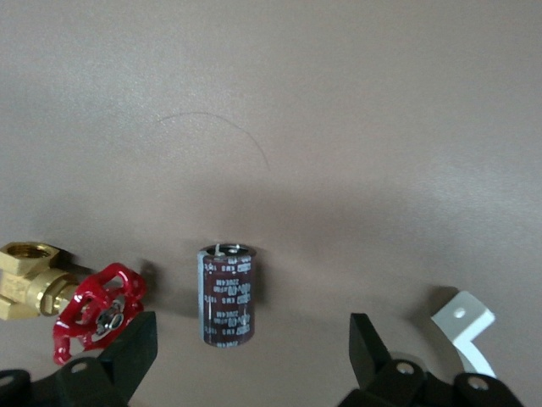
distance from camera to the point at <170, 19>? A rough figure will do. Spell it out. seventeen centimetres
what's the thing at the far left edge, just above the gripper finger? Brass valve with a red handwheel
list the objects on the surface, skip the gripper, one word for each valve, capacitor, bracket
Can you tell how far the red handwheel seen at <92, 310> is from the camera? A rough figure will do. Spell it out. fifteen centimetres
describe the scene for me Three objects sit on a plain grey surface: a brass valve with a red handwheel on the left, a dark cylindrical capacitor with white printing near the middle, and a bent white metal bracket on the right. Black gripper fingers poke in at the bottom left and bottom right. The upper part of the surface is empty apart from a faint curved mark.
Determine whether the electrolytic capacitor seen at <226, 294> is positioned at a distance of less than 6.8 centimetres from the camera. no
